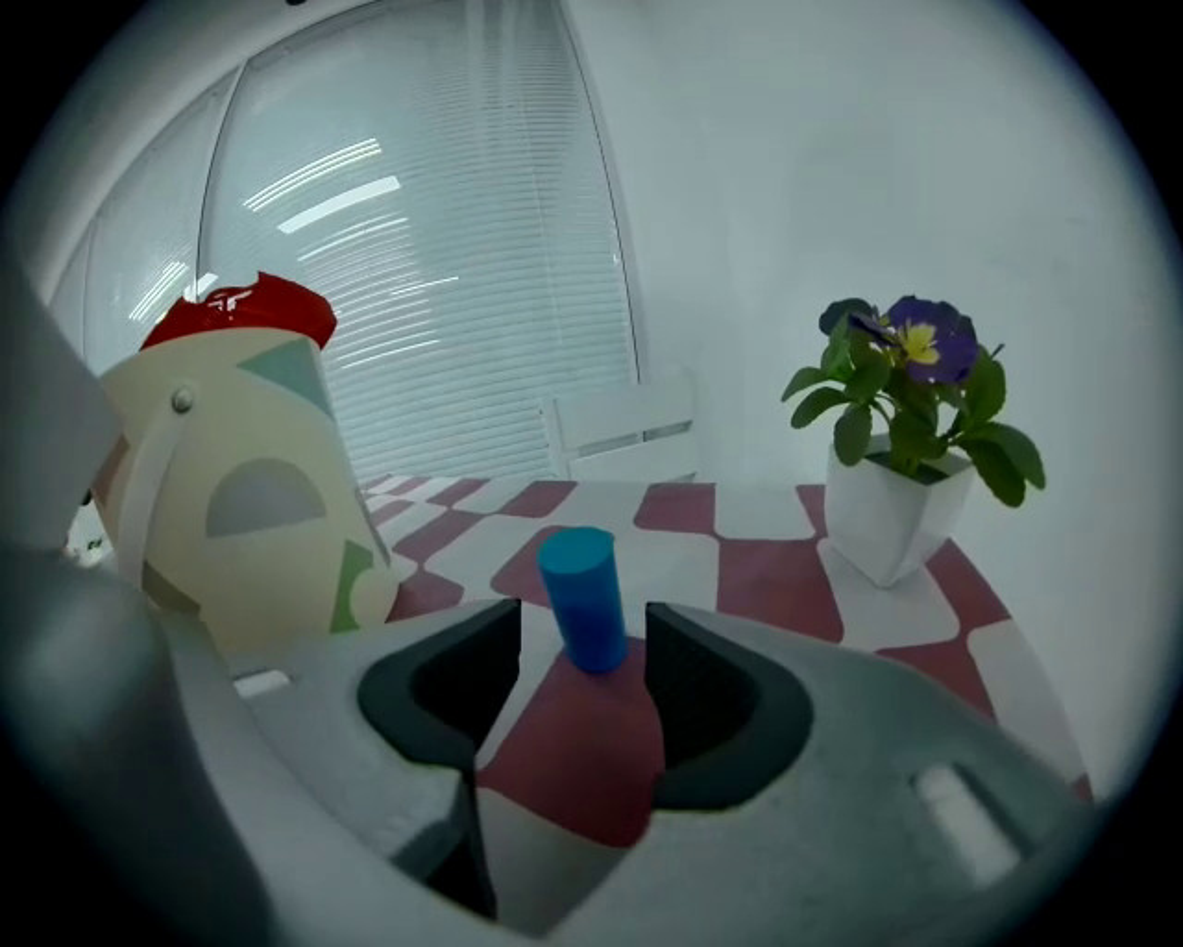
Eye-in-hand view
What width must the gripper clear to close on the blue cylinder block? Reply in plain English.
It measures about 2.6 cm.
